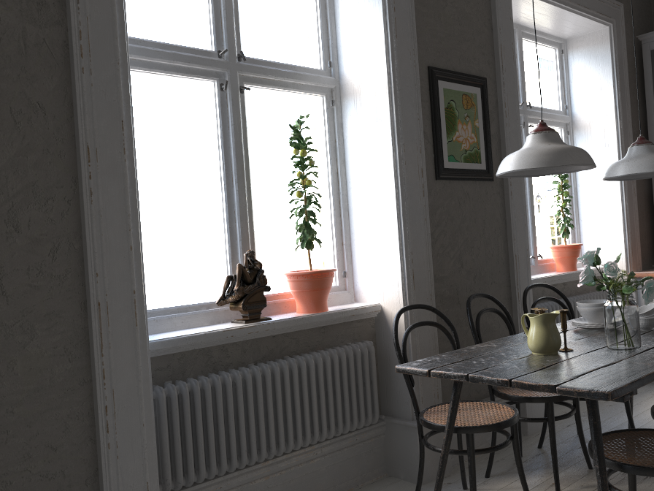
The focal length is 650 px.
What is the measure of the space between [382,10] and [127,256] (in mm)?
1829

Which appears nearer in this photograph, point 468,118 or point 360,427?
point 360,427

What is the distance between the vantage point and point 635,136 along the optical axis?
16.7 feet

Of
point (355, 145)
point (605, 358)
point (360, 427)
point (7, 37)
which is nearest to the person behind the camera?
point (7, 37)

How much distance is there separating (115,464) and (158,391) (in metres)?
0.34

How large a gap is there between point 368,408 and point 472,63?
2.05 meters

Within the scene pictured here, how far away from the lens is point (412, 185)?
3.31 meters

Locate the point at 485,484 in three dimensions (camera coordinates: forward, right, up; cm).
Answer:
(315, 78, -118)

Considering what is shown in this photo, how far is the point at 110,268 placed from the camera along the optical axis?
2298 mm

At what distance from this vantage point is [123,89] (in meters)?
2.36

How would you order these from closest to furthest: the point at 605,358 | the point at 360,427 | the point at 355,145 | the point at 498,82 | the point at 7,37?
the point at 7,37 → the point at 605,358 → the point at 360,427 → the point at 355,145 → the point at 498,82

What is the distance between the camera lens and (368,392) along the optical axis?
3235mm

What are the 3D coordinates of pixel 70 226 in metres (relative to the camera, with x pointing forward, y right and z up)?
(2.25, -0.86, 0.06)

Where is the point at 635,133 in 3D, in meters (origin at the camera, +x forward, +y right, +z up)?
(5.09, 2.50, 0.91)

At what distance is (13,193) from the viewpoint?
2139mm

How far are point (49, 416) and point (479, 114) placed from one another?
2725 mm

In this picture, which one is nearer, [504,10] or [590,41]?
[504,10]

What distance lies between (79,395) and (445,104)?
7.75ft

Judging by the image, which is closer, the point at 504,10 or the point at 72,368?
the point at 72,368

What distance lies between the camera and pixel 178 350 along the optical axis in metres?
2.69

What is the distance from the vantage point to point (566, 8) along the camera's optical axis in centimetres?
445

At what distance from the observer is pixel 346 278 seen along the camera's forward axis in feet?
11.6

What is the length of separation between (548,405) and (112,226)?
82.0 inches
